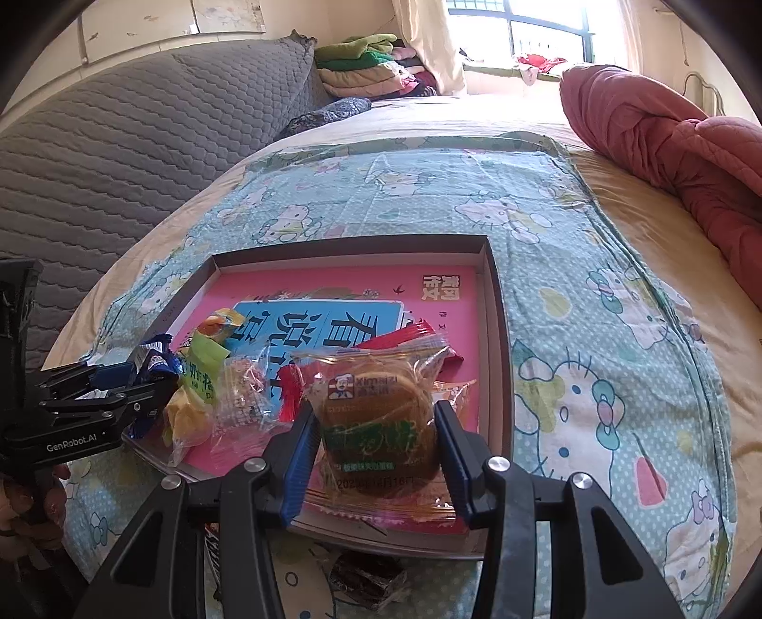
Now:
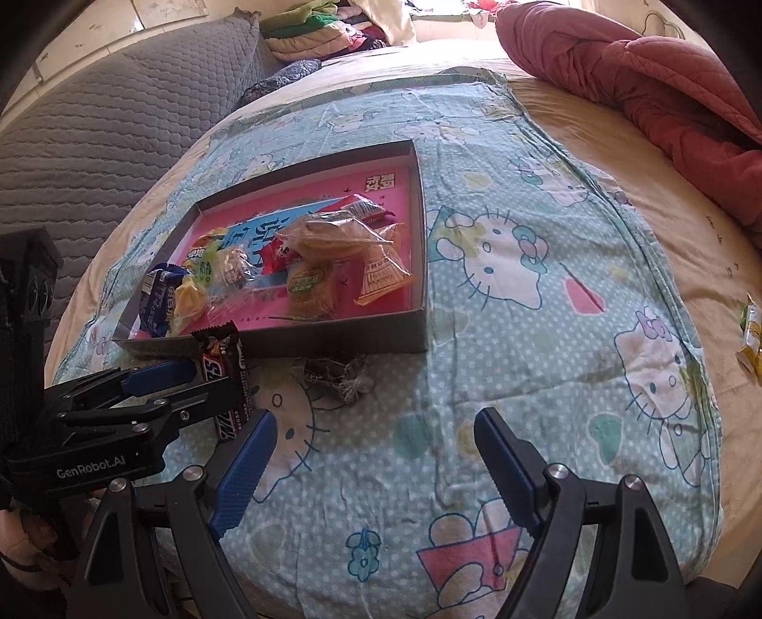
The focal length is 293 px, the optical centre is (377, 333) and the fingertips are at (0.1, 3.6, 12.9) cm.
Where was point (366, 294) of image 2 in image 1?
[424, 504]
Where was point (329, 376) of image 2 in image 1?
[362, 592]
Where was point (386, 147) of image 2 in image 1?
[452, 239]
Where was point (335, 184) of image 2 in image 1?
[382, 276]
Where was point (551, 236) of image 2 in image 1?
[630, 396]
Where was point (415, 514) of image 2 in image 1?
out of view
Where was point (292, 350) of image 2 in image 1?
[316, 537]
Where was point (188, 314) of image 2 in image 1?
[189, 441]
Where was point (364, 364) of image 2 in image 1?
[403, 575]
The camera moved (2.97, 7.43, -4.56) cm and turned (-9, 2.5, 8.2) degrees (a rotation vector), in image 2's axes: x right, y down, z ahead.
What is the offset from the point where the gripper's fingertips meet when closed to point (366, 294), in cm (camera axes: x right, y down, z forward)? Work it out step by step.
Match in image 1: (424, 504)
Lens distortion: too large to triangulate
Depth by eye ~ 16.7 cm
Right of the camera = (x - centre x) * depth / focal length = (366 - 377) * 16.7 / 293 = -0.6 cm
Down from the camera = (y - centre y) * depth / focal length = (294 - 333) * 16.7 / 293 = -2.2 cm
From the fingertips = (right, down, depth) - fingertips = (-0.6, -2.2, 16.7) - (0.1, 3.6, 12.9) = (-0.7, -5.8, 3.8) cm
Between the fingers? no
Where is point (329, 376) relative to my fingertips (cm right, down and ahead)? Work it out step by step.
Match in image 1: (362, 592)
Lens distortion: too large to triangulate
Depth by eye ~ 15.2 cm
Right of the camera = (x - centre x) * depth / focal length = (329 - 377) * 15.2 / 293 = -2.5 cm
Down from the camera = (y - centre y) * depth / focal length = (376 - 333) * 15.2 / 293 = 2.2 cm
From the fingertips = (right, down, depth) - fingertips = (-2.5, 2.2, 15.2) - (0.1, 3.6, 12.9) = (-2.6, -1.4, 2.3) cm
Between the fingers? no
